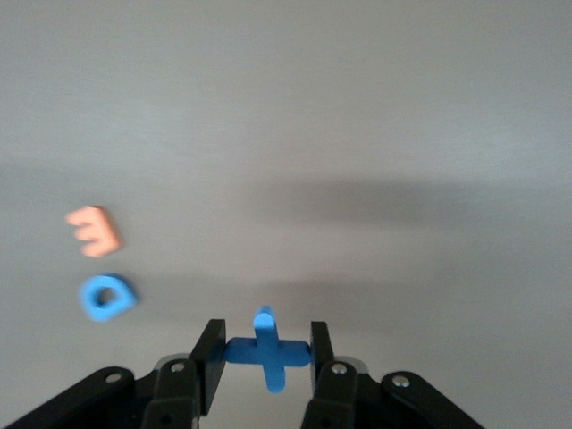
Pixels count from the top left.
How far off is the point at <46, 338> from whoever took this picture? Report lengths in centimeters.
24.8 centimeters
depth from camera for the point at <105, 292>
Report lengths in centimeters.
24.5 centimeters
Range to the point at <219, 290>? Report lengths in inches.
9.7 inches
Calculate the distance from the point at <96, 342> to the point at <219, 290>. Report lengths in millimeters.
99 millimeters
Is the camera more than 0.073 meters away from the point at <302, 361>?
yes
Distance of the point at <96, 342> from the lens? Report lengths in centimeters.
25.0 centimeters
